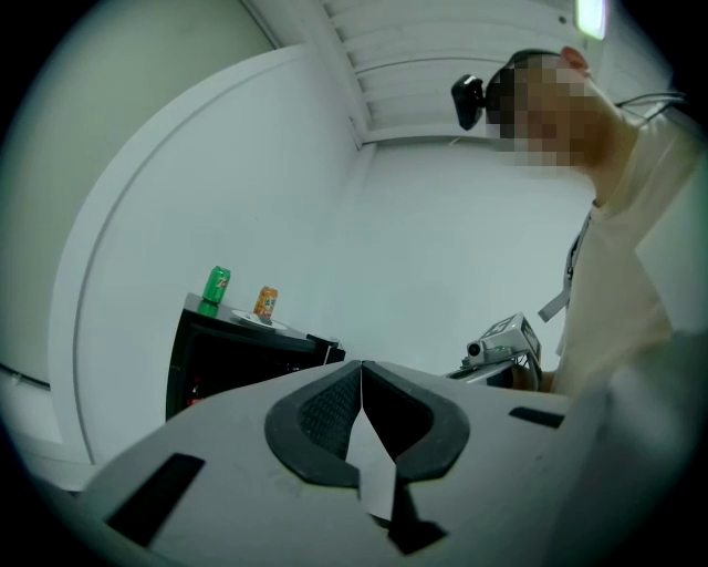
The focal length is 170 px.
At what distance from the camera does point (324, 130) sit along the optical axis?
893mm

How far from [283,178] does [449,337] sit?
1.113 meters

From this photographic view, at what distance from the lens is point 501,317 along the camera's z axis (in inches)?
25.12

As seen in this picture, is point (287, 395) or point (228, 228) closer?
point (287, 395)

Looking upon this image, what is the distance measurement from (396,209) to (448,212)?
325mm

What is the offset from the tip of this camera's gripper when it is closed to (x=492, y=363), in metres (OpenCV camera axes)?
(0.159, 0.046, 0.048)

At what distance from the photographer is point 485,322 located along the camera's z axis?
0.657 metres

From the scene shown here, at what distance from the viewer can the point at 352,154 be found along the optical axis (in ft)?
4.072

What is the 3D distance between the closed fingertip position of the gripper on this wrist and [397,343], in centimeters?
70.8

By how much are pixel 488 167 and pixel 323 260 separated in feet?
4.682

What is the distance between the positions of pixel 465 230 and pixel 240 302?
119.9 centimetres

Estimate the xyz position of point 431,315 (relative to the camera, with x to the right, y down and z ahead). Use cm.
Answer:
(36.1, 15.7, 74.7)

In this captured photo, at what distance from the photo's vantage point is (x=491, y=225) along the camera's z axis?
2.598 feet

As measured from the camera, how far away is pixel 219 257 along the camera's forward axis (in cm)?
53.1

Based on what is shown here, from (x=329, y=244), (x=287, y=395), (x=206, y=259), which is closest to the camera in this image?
(x=287, y=395)

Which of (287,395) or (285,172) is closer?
(287,395)

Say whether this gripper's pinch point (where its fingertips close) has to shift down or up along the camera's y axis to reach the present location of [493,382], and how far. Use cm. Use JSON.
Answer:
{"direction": "down", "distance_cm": 4.6}

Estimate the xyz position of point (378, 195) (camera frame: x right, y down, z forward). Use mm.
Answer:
(161, -614, 1098)

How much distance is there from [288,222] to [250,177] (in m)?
0.287

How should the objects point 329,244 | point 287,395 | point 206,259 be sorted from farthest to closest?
point 329,244, point 206,259, point 287,395

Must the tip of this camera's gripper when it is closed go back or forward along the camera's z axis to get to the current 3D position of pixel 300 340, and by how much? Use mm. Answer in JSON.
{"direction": "forward", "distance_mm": 294}

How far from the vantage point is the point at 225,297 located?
569 millimetres

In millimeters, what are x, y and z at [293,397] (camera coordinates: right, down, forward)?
(-27, 49, 61)

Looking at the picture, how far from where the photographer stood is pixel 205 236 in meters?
0.467

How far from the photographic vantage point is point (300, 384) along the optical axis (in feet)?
0.240

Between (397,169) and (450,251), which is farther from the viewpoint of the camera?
(397,169)

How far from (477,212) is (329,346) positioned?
3.590 feet
